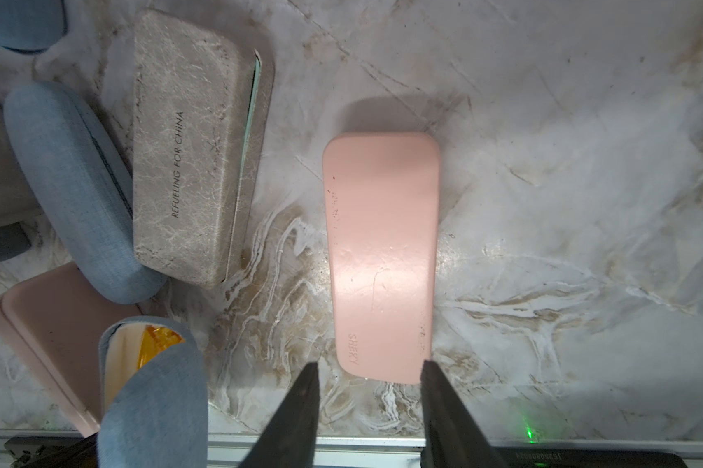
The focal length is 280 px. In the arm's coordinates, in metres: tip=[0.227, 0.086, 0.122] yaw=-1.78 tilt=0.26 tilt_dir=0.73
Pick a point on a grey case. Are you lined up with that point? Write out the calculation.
Grey case: at (203, 83)
Where the gripper would land: (402, 266)
Offset right in the picture ≈ -0.116 m
Offset up in the picture ≈ 0.098 m
Picture right, in the arm's axes = (cos(yaw), sin(yaw)) = (cos(-1.78), sin(-1.78)) = (-0.208, -0.978)
Picture up, in the arm's axes = (-sin(yaw), cos(yaw)) = (0.978, -0.208)
Move = offset right × picture right + offset up × picture up = -0.116 × (-0.208, -0.978) + 0.098 × (0.978, -0.208) = (0.120, 0.093) m
Target = tip + move = (0.227, 0.086) + (0.120, 0.093) = (0.347, 0.179) m
Distance to move = √(0.120² + 0.093²) = 0.152 m
Lined up (within 0.02 m)? 0.152 ≥ 0.02, so no
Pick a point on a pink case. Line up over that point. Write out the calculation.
Pink case: at (381, 170)
Where the gripper would land: (402, 266)
Offset right in the picture ≈ -0.014 m
Offset up in the picture ≈ 0.055 m
Picture right, in the arm's axes = (cos(yaw), sin(yaw)) = (cos(-1.78), sin(-1.78)) = (-0.208, -0.978)
Picture up, in the arm's axes = (-sin(yaw), cos(yaw)) = (0.978, -0.208)
Move = offset right × picture right + offset up × picture up = -0.014 × (-0.208, -0.978) + 0.055 × (0.978, -0.208) = (0.057, 0.002) m
Target = tip + move = (0.227, 0.086) + (0.057, 0.002) = (0.284, 0.088) m
Distance to move = √(0.057² + 0.002²) = 0.057 m
Lined up to begin with (within 0.02 m)? 0.057 ≥ 0.02, so no
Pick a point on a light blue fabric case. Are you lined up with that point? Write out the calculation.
Light blue fabric case: at (77, 175)
Where the gripper would land: (402, 266)
Offset right in the picture ≈ -0.223 m
Offset up in the picture ≈ 0.046 m
Picture right, in the arm's axes = (cos(yaw), sin(yaw)) = (cos(-1.78), sin(-1.78)) = (-0.208, -0.978)
Picture up, in the arm's axes = (-sin(yaw), cos(yaw)) = (0.978, -0.208)
Move = offset right × picture right + offset up × picture up = -0.223 × (-0.208, -0.978) + 0.046 × (0.978, -0.208) = (0.091, 0.209) m
Target = tip + move = (0.227, 0.086) + (0.091, 0.209) = (0.318, 0.295) m
Distance to move = √(0.091² + 0.209²) = 0.228 m
Lined up (within 0.02 m)? 0.228 ≥ 0.02, so no
